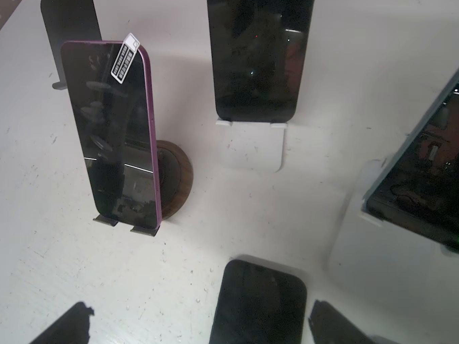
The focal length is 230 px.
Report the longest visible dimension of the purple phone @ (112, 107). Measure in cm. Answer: approximately 14.4 cm
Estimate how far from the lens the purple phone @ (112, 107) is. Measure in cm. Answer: approximately 17.1 cm
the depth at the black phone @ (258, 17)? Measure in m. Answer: approximately 0.159 m
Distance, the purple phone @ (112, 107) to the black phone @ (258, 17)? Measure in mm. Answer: approximately 121 mm
